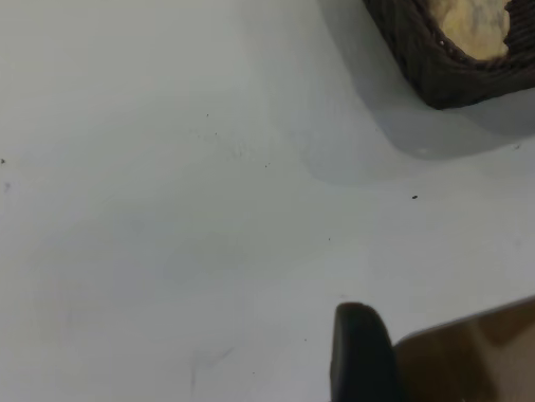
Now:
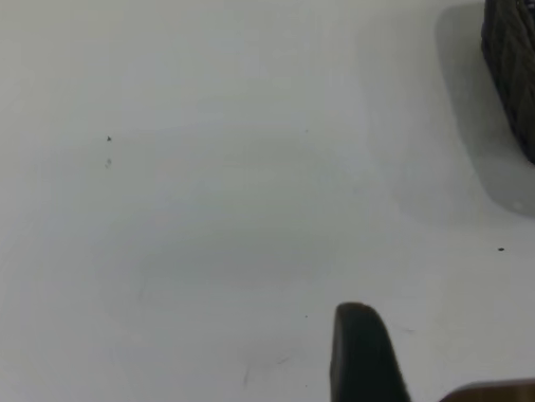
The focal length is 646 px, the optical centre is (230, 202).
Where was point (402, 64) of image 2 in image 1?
[288, 28]
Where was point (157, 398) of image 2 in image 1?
out of view
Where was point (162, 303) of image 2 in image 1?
[92, 321]
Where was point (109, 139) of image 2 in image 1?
[2, 161]
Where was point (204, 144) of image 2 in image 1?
[104, 147]
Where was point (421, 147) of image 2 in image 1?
[322, 110]
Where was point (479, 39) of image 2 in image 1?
out of view
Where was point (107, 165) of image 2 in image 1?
[5, 189]
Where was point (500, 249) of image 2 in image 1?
[414, 196]
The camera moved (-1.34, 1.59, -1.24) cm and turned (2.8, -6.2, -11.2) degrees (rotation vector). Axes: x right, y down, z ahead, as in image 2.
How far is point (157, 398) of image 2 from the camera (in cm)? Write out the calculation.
In image 1: out of view, so can't triangulate
Depth by eye: about 41.5 cm
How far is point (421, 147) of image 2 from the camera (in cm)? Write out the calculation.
In image 1: (322, 110)
Lens distortion: small
With the camera's turn undone = (322, 110) rotated by (-2.8, 6.2, 11.2) degrees = (407, 167)
Disparity in y = 167 - 147 = 20 px
Pixels from centre = 167 - 202 = -35 px
Depth = (focal length * move down - pixels from centre * move ahead) / disparity = (646 * 1.59 - (-35) * (-1.24)) / 20 = (1027.14 - 43.4) / 20 = 983.74 / 20 = 49.2 cm
